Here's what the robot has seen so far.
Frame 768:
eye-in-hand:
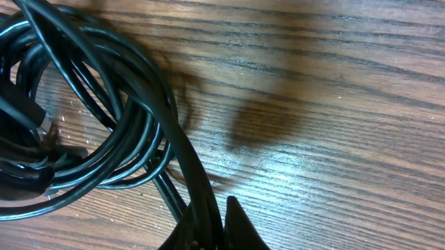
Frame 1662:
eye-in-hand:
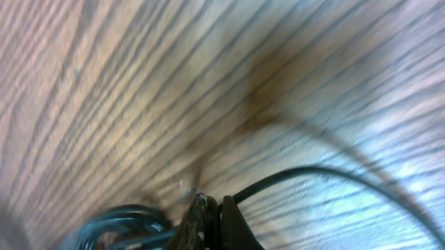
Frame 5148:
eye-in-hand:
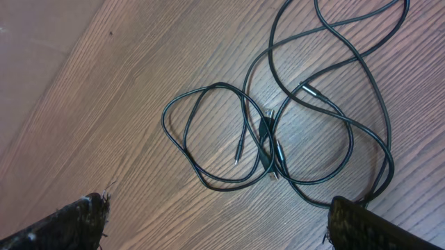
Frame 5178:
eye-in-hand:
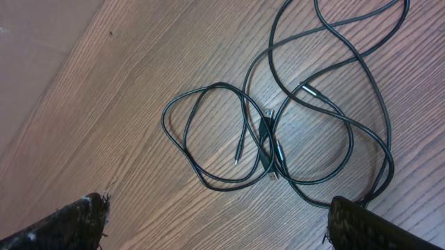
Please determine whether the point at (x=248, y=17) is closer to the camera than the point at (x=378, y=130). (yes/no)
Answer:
no
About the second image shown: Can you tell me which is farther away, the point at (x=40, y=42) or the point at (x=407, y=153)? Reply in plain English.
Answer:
Comparing the point at (x=40, y=42) with the point at (x=407, y=153), the object at greater depth is the point at (x=40, y=42).
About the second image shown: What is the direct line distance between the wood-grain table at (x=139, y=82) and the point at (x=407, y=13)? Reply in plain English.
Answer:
In the real scene, the wood-grain table at (x=139, y=82) and the point at (x=407, y=13) are separated by 0.118 m, point to point.
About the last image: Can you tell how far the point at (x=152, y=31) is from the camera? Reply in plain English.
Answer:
Relative to the camera, the point at (x=152, y=31) sits at a depth of 0.398 m.
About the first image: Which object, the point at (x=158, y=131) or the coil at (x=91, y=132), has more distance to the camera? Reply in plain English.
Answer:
From the camera's viewpoint, the farther of the point at (x=158, y=131) and the coil at (x=91, y=132) is the coil at (x=91, y=132).
